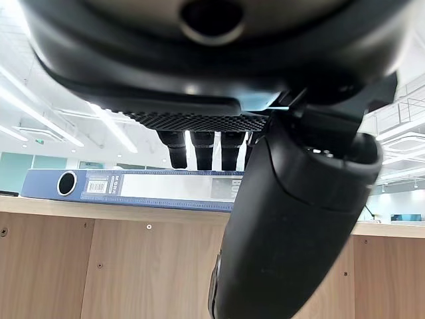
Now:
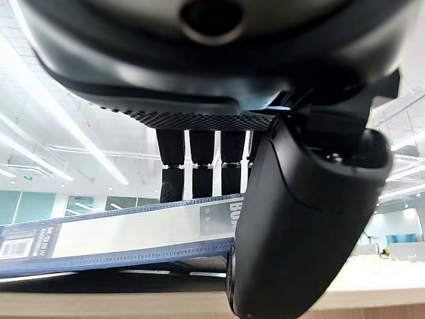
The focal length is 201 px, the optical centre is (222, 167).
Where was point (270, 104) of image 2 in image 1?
on the gripper
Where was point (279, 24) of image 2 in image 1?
on the gripper
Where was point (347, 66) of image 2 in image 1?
on the gripper
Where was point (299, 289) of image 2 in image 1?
on the gripper
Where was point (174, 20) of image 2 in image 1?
on the gripper
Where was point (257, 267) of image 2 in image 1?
on the gripper
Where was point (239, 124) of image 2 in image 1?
on the gripper
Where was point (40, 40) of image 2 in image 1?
on the gripper
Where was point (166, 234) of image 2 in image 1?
hidden
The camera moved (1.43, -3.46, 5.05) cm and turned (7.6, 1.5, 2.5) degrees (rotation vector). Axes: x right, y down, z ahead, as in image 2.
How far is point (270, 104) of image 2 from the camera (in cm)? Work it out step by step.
In image 1: it moves with the camera, so can't triangulate
Depth by eye ≈ 6.3 cm
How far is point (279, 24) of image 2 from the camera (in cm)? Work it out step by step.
In image 1: it moves with the camera, so can't triangulate
Depth by eye ≈ 4.2 cm
